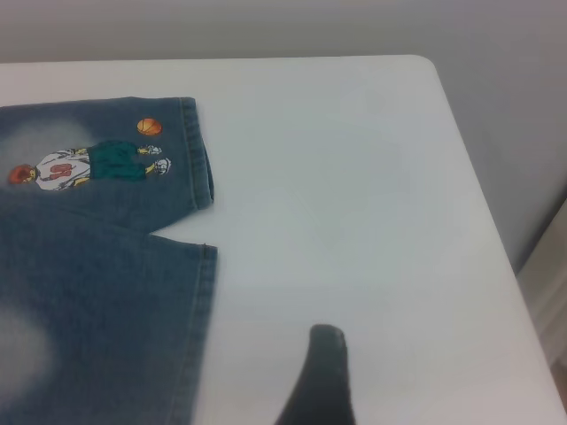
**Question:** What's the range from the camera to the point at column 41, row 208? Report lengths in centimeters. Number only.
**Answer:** 56.0

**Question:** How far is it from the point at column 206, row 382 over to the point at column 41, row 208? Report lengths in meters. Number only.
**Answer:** 0.257

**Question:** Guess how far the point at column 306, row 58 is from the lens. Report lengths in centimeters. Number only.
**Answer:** 75.0

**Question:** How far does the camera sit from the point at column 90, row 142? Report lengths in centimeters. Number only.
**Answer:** 62.1

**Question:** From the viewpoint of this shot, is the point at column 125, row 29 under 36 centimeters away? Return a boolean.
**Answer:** false

